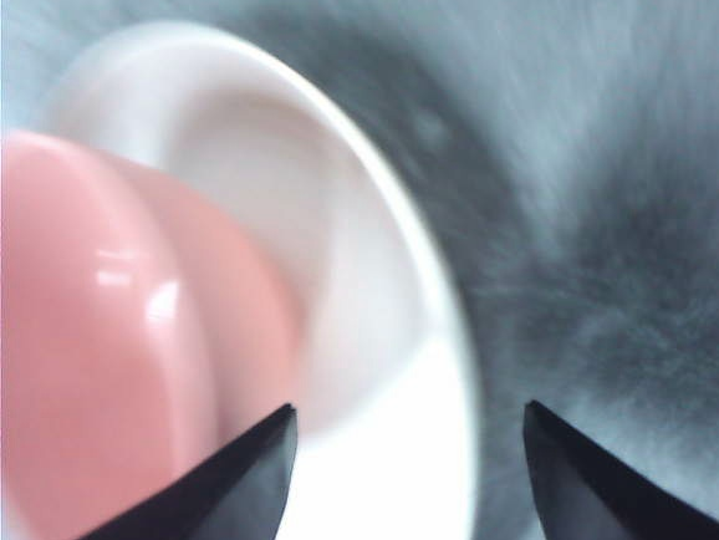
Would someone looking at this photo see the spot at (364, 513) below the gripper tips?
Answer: yes
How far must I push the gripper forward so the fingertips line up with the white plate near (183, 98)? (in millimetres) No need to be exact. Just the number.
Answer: 109
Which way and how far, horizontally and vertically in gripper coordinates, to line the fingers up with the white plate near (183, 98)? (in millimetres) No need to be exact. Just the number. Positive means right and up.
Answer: (-81, 62)
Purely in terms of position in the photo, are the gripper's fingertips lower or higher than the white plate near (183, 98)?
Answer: lower
